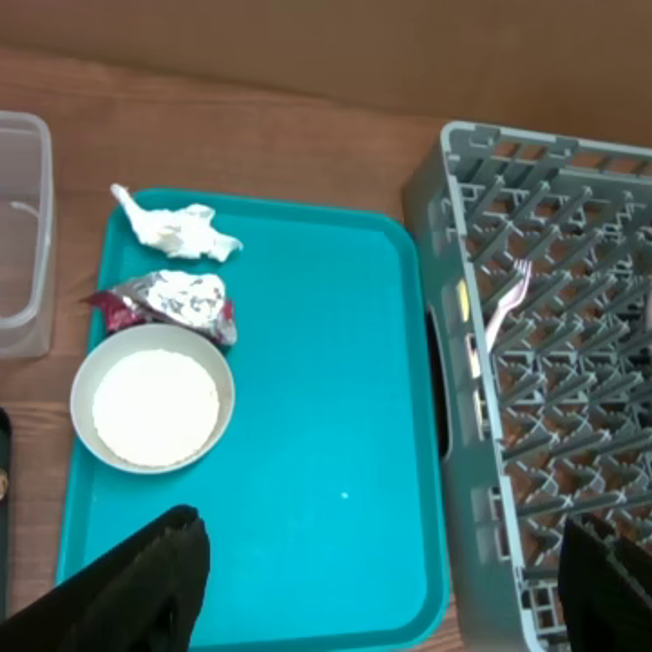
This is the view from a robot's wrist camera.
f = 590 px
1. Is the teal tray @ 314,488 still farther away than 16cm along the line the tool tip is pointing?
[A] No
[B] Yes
B
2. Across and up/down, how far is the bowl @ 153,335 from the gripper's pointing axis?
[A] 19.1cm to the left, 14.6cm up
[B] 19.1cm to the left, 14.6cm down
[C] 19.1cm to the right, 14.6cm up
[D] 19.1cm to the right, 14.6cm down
B
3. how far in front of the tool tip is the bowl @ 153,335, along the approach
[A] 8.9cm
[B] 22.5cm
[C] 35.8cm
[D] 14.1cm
C
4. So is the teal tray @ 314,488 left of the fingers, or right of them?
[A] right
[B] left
B
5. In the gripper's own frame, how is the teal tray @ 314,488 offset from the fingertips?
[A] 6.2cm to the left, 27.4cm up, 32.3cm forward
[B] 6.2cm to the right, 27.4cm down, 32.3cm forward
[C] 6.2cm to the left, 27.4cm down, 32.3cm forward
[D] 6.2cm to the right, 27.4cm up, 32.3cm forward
C
